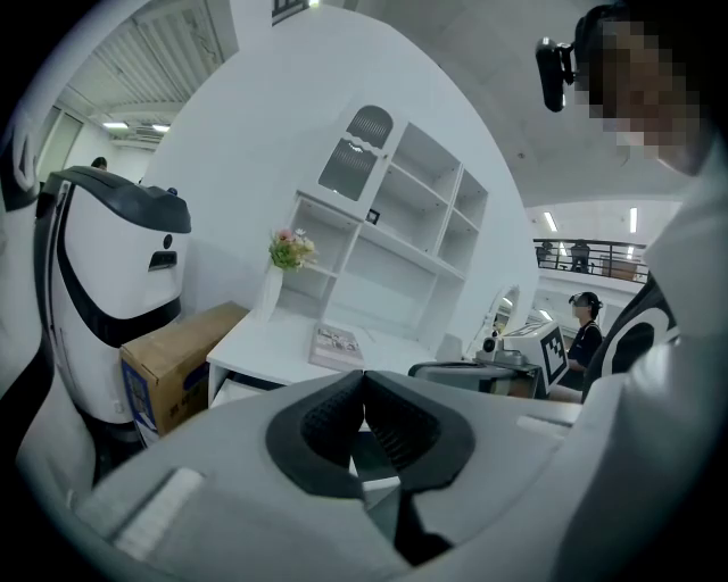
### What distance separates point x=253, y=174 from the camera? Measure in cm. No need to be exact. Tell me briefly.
The camera sees point x=253, y=174 at a depth of 76 cm.

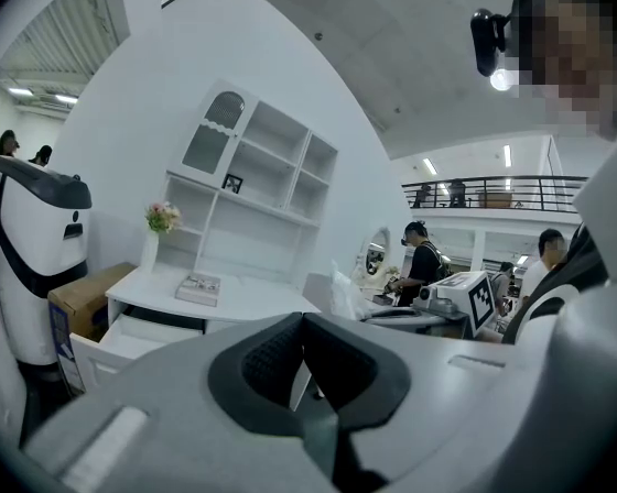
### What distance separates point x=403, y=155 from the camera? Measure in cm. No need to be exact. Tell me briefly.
The camera sees point x=403, y=155 at a depth of 492 cm.

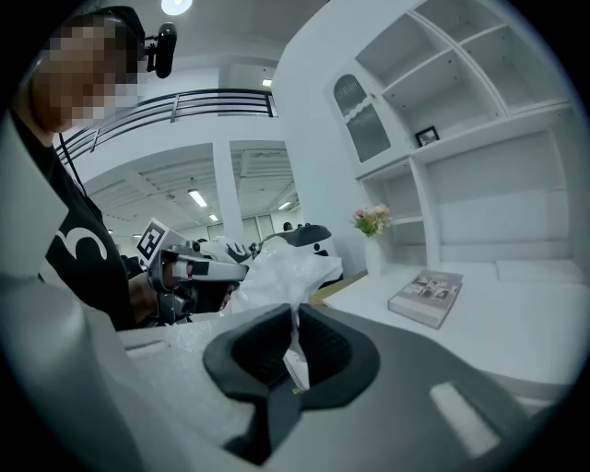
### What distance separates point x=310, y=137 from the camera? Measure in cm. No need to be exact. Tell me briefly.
The camera sees point x=310, y=137 at a depth of 139 cm.

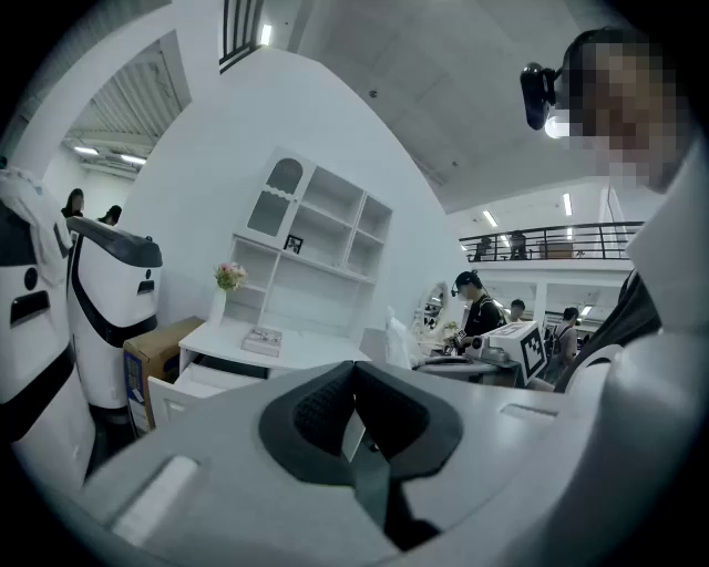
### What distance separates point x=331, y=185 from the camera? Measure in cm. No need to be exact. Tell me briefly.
The camera sees point x=331, y=185 at a depth of 123 cm.

